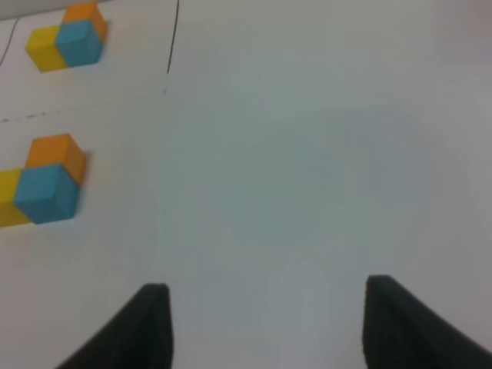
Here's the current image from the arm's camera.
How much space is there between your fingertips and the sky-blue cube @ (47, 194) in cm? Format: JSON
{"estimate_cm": 35.9}

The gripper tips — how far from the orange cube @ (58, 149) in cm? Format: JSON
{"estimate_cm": 39.6}

